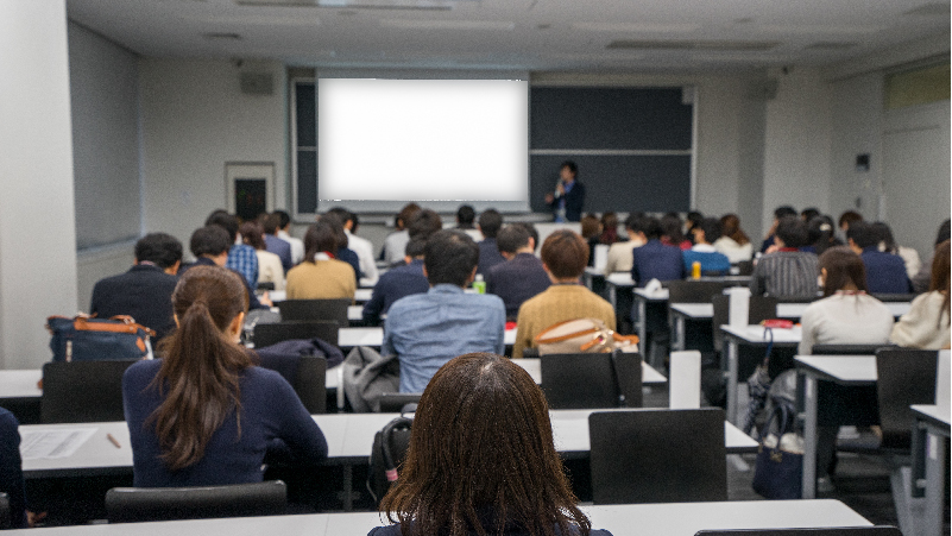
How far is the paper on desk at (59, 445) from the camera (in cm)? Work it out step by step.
Edge pixels: (21, 433), (97, 430)
True span: about 22.5 cm
Span in pixels = sqrt((97 - 21)^2 + (433 - 430)^2) = 76 px
Focal length: about 800 px
Distance = focal length * true span / span in pixels = 800 * 22.5 / 76 = 236.8 cm
